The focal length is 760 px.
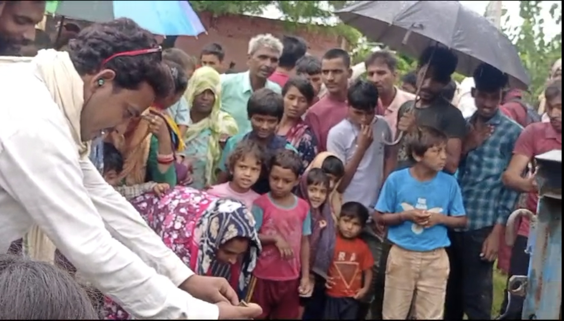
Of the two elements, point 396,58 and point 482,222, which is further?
point 396,58

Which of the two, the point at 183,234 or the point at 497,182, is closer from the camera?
the point at 183,234

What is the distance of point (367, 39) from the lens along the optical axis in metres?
5.60

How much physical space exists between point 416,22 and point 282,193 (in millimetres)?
1325

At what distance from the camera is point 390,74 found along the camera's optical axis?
4781 millimetres

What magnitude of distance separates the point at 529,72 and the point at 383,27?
1258 millimetres

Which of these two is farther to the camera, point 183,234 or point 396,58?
point 396,58

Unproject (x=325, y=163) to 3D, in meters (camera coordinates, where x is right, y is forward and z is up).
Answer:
(0.23, 4.12, -0.02)

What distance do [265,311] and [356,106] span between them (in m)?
1.26

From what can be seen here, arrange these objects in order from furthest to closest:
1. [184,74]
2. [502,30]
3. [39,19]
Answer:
[502,30] → [184,74] → [39,19]

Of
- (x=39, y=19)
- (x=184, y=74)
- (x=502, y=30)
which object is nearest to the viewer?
(x=39, y=19)

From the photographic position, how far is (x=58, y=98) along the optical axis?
1.91 meters

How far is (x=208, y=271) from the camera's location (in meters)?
3.25

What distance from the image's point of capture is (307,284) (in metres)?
4.06

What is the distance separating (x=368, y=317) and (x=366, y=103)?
4.22ft

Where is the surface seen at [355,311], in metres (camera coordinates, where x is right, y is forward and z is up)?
(0.42, 4.29, -0.85)

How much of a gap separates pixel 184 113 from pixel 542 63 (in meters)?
2.94

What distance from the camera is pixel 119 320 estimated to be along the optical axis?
127 inches

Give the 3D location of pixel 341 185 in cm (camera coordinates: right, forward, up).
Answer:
(33, 428, -14)

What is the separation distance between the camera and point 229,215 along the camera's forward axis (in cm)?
319

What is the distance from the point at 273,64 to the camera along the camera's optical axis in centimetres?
497

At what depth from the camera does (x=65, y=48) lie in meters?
2.51

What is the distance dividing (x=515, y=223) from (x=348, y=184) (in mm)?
1826
